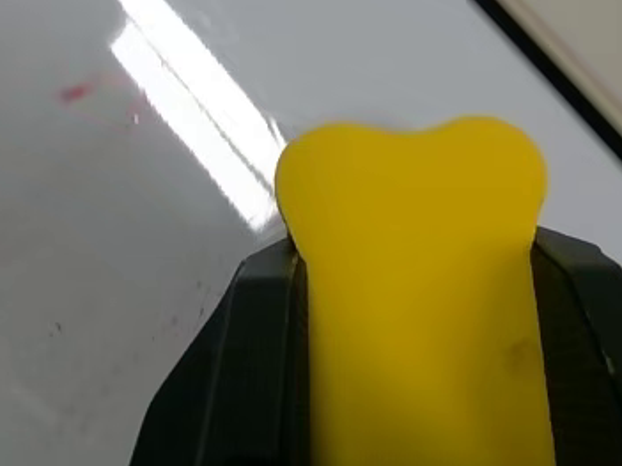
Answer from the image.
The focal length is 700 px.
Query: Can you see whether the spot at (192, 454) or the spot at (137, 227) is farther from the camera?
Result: The spot at (137, 227) is further.
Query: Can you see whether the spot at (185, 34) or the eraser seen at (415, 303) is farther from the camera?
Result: The spot at (185, 34) is further.
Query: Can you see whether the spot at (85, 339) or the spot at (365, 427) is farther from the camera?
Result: The spot at (85, 339) is further.
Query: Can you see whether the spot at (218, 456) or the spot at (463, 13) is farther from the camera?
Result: The spot at (463, 13) is further.
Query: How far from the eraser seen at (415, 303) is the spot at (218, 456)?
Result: Somewhere around 34 mm.
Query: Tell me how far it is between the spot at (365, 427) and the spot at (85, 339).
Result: I'd say 58 mm.
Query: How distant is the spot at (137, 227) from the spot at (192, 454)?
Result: Approximately 67 mm.
